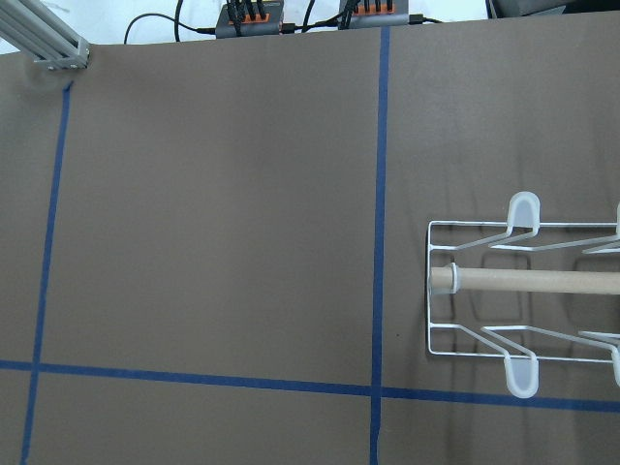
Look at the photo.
Let me know the depth of the spot at pixel (530, 360). No need to be exact. Reply in plain English.
That's 290 mm.
Now find how far the spot at pixel (314, 414) is from the spot at pixel (224, 252). No need to be exact. Reply in plain English.
About 197 mm.
Which is nearest the camera out of the spot at pixel (579, 351) and the spot at pixel (172, 244)? Reply in plain English.
The spot at pixel (579, 351) is the nearer one.
Range to the spot at pixel (314, 414)? No need to be exact. Reply in plain English.
Roughly 457 mm.
Please tell me the depth of the spot at pixel (260, 444) as seen from the camera. No need to be exact. Reply in plain English.
The spot at pixel (260, 444) sits about 462 mm away.
Is the separation between the spot at pixel (570, 139) and the camera under 600 mm?
Yep
What is the depth value of the spot at pixel (224, 252)? No need to be exact. Reply in plain English.
Maybe 502 mm.
